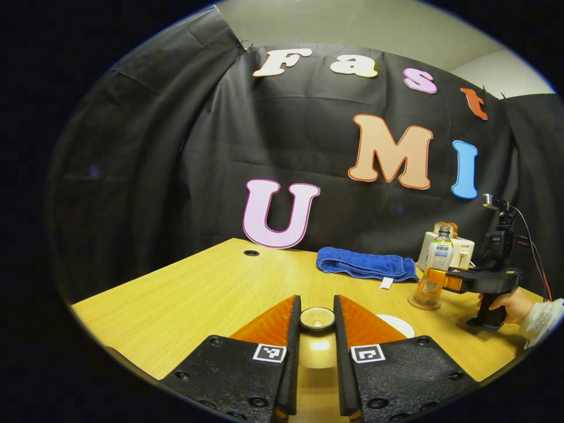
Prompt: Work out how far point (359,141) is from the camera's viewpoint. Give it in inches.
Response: 25.2 inches.

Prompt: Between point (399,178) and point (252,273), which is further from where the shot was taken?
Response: Point (399,178).

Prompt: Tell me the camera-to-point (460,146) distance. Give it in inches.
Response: 19.2 inches.

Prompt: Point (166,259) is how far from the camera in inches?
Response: 26.1 inches.

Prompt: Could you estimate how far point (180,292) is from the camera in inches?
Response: 11.7 inches.

